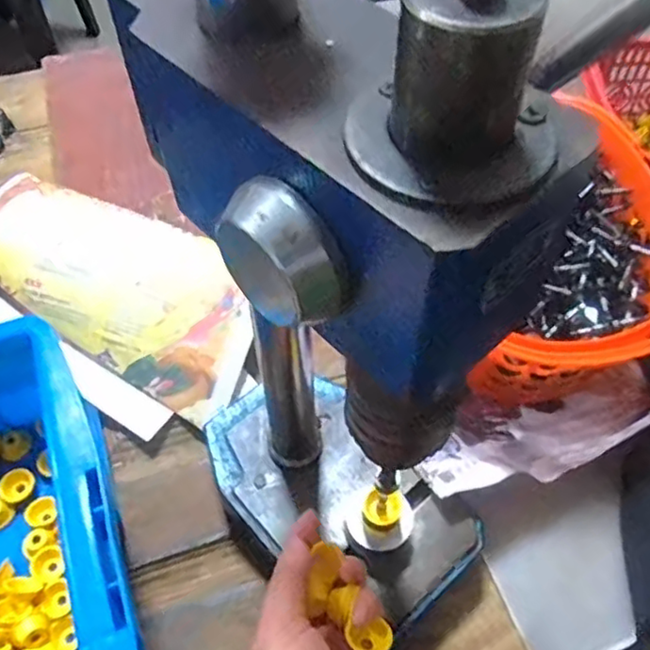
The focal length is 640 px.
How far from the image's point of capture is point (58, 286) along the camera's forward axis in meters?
0.549

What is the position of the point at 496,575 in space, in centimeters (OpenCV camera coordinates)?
(12.2, 17.8, 45.8)

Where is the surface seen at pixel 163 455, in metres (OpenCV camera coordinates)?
(-0.130, 0.105, 0.519)

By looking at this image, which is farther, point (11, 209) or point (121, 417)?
point (11, 209)

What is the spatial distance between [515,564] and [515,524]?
2.9 centimetres

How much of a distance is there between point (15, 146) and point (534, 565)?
679 millimetres

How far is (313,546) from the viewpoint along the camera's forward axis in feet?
1.213

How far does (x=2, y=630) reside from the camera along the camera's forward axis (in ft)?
1.352

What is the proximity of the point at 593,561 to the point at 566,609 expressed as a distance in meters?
0.040

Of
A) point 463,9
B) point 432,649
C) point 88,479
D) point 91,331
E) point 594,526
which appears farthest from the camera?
point 91,331

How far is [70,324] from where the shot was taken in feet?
1.778

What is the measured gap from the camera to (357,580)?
363mm

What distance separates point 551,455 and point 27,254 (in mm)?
461

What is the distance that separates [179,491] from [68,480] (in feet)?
0.432

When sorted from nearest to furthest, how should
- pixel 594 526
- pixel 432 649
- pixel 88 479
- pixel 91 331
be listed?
pixel 88 479, pixel 432 649, pixel 594 526, pixel 91 331

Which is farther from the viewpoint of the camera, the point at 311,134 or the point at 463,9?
the point at 311,134

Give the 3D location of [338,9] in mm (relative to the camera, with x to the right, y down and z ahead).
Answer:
(5, -108, 221)

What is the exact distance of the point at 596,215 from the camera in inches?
20.25

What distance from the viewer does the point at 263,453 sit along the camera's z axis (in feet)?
1.510

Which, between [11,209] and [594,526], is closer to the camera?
[594,526]

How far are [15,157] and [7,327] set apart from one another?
1.219 ft

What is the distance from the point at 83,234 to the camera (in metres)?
0.570

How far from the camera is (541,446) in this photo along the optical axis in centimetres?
48.7
